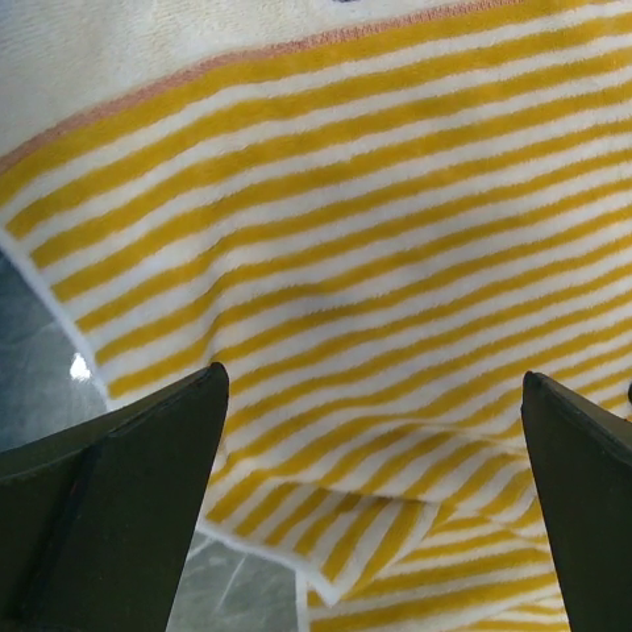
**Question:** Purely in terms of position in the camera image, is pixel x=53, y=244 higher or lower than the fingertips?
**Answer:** In the camera image, pixel x=53, y=244 appears higher than the fingertips.

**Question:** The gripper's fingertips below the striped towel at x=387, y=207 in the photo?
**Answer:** Yes.

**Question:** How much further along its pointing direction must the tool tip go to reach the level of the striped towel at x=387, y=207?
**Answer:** Around 11.7 cm to go.

